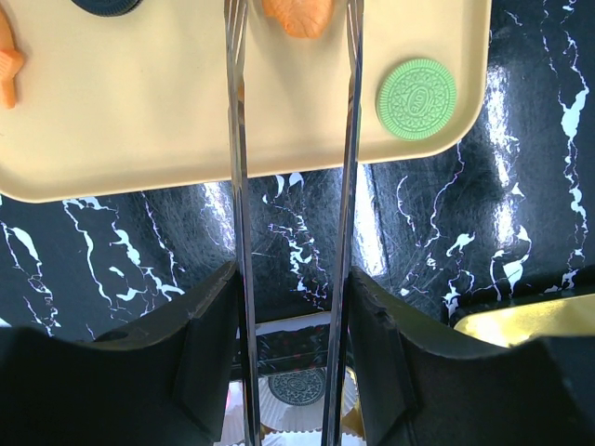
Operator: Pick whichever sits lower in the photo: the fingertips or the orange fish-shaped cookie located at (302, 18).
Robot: The fingertips are lower in the photo.
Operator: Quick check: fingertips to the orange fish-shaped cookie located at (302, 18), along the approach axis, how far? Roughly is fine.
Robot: The orange fish-shaped cookie located at (302, 18) is 12 centimetres ahead.
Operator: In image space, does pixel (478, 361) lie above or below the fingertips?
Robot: In the 2D image, pixel (478, 361) is below the fingertips.
